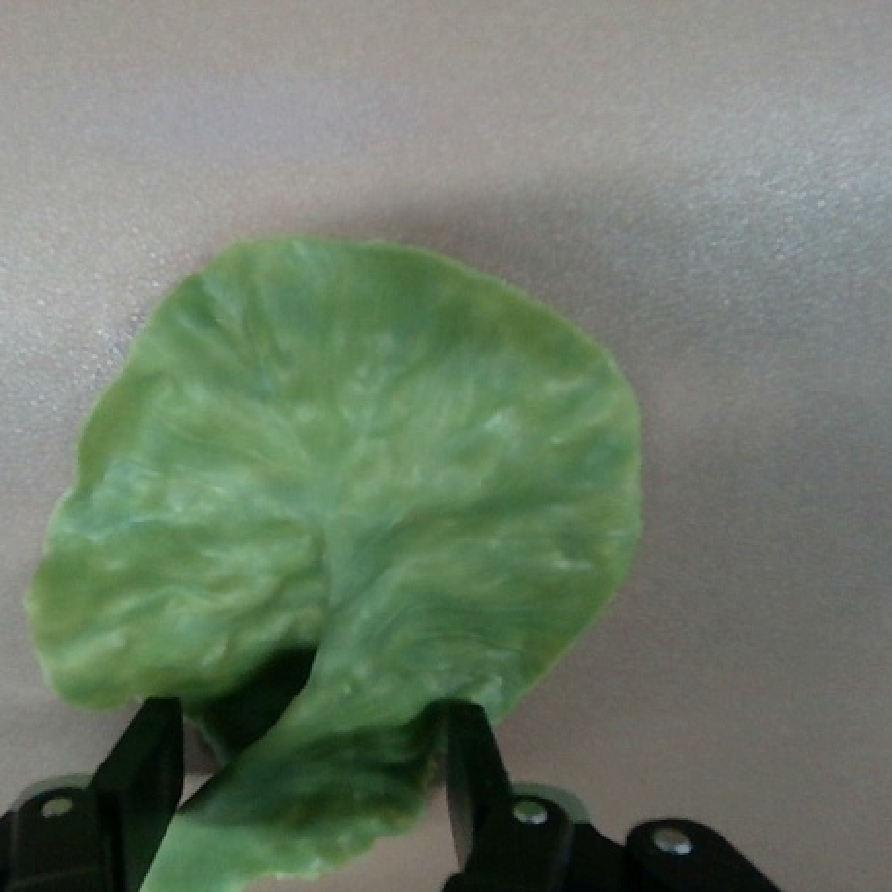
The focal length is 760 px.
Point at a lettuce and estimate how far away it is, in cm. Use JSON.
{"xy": [351, 505], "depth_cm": 14.0}
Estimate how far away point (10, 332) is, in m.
0.142
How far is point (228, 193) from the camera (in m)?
0.137
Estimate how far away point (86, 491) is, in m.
0.139
